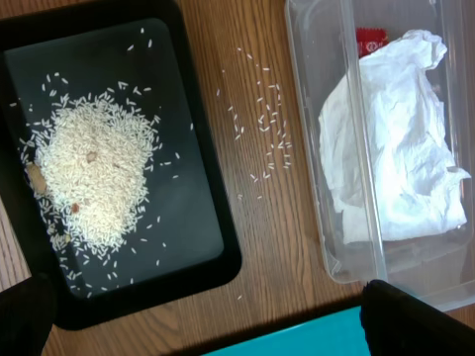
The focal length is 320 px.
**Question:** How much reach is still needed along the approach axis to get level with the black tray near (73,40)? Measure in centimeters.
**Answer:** 24.6 cm or so.

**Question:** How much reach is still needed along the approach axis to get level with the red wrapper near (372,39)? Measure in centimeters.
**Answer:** 24.8 cm or so.

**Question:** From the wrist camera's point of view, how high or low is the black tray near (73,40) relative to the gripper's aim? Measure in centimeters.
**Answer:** About 5.8 cm up.

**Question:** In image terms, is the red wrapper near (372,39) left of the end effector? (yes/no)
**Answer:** no

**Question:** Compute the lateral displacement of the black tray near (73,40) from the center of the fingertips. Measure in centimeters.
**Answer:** Roughly 12.4 cm left for the black tray near (73,40).

